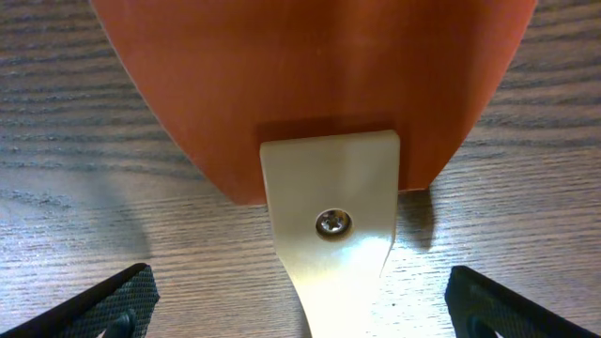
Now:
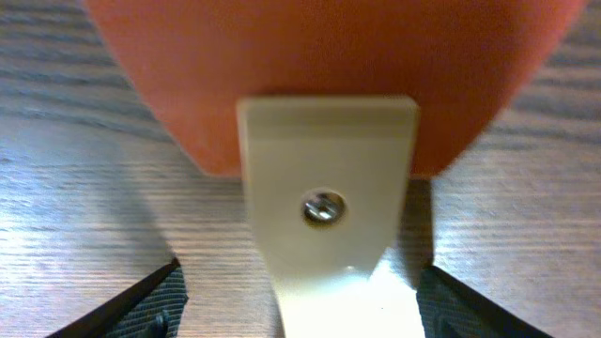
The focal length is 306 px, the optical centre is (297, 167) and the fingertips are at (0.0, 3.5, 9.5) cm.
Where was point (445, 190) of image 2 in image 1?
[434, 196]
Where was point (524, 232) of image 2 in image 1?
[507, 226]
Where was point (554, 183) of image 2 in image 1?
[527, 182]
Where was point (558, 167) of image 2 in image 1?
[528, 169]
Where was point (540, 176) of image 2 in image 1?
[514, 177]
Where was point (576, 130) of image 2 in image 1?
[537, 137]
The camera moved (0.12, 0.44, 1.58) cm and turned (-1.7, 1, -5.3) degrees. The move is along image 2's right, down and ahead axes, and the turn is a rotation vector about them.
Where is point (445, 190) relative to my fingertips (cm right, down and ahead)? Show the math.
In image 1: (434, 196)
Lens distortion: small
Corrected for the turn = (434, 196) rotated by (1.7, -1, 5.3) degrees = (424, 199)
Disparity in x = 424 - 445 = -21 px
Pixels from centre = 424 - 297 = 127 px
Depth = (focal length × move right - pixels from centre × move ahead) / disparity = (306 × 0.12 - 127 × 1.58) / (-21) = (36.72 - 200.66) / (-21) = -163.94 / (-21) = 7.8 cm
Right of the camera = (x - centre x) × depth / focal length = (445 - 297) × 7.8 / 306 = 3.8 cm
Down from the camera = (y - centre y) × depth / focal length = (190 - 167) × 7.8 / 306 = 0.6 cm
From the fingertips = (right, down, depth) - fingertips = (3.8, 0.6, 7.8) - (0.0, 3.5, 9.5) = (3.8, -2.9, -1.7) cm
Would closing now pinch that exact spot? no
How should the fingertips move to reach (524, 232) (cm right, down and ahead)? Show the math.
In image 1: (507, 226)
Lens distortion: small
Corrected for the turn = (507, 226) rotated by (1.7, -1, 5.3) degrees = (492, 235)
Disparity in x = 492 - 524 = -32 px
Pixels from centre = 492 - 297 = 195 px
Depth = (focal length × move right - pixels from centre × move ahead) / disparity = (306 × 0.12 - 195 × 1.58) / (-32) = (36.72 - 308.1) / (-32) = -271.38 / (-32) = 8.5 cm
Right of the camera = (x - centre x) × depth / focal length = (524 - 297) × 8.5 / 306 = 6.3 cm
Down from the camera = (y - centre y) × depth / focal length = (232 - 167) × 8.5 / 306 = 1.8 cm
From the fingertips = (right, down, depth) - fingertips = (6.3, 1.8, 8.5) - (0.0, 3.5, 9.5) = (6.3, -1.7, -1.0) cm
Would closing now pinch that exact spot? no
